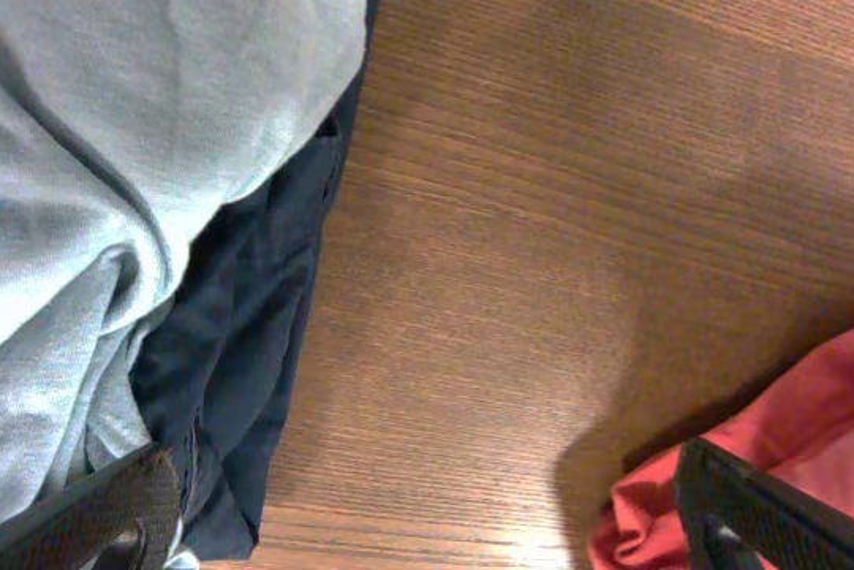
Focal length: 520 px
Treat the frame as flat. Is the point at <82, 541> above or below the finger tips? below
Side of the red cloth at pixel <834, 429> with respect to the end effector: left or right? right
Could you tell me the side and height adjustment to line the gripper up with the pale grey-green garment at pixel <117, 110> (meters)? 0.069 m left / 0.057 m up
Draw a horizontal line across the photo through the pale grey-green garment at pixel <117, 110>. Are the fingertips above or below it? below
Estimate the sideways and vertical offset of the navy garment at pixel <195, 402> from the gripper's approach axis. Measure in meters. 0.065 m left / 0.020 m down
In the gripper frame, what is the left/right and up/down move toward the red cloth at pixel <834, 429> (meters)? 0.176 m right / 0.080 m down
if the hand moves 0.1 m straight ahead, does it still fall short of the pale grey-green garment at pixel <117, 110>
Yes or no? no
